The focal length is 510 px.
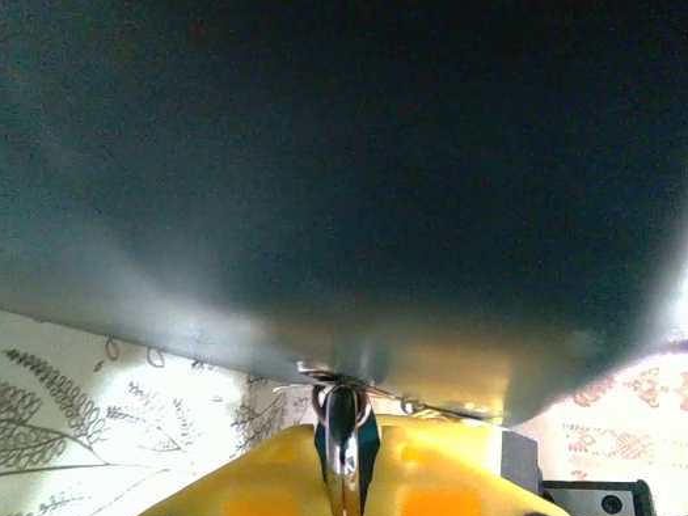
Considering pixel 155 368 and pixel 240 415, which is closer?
pixel 155 368

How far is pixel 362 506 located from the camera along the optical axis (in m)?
0.076

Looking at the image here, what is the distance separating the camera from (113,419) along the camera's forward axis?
0.096 metres

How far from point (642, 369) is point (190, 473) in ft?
2.037

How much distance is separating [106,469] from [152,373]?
0.065 ft

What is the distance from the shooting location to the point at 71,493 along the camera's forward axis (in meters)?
0.087

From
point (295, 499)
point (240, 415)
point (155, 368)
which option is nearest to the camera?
point (295, 499)

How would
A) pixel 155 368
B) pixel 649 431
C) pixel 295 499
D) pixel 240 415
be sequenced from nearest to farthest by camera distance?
1. pixel 295 499
2. pixel 155 368
3. pixel 240 415
4. pixel 649 431

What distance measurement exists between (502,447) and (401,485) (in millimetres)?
65

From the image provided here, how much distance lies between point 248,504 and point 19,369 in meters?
0.041

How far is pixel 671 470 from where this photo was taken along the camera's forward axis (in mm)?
560

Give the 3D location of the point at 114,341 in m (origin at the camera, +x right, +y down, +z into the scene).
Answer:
(-0.043, 0.016, 0.095)

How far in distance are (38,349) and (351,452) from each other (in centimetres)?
5.2

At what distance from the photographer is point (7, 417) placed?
0.246ft

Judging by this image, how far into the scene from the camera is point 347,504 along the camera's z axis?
7.5cm

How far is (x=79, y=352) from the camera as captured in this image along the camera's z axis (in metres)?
0.087

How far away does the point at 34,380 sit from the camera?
0.079 meters

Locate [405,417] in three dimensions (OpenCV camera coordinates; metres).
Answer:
(0.014, 0.037, 0.116)

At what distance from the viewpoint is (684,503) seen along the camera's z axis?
0.549 m

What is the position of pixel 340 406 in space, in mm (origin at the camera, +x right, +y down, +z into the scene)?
(-1, 24, 82)

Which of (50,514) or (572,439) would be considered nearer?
(50,514)

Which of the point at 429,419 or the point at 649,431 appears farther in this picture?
the point at 649,431
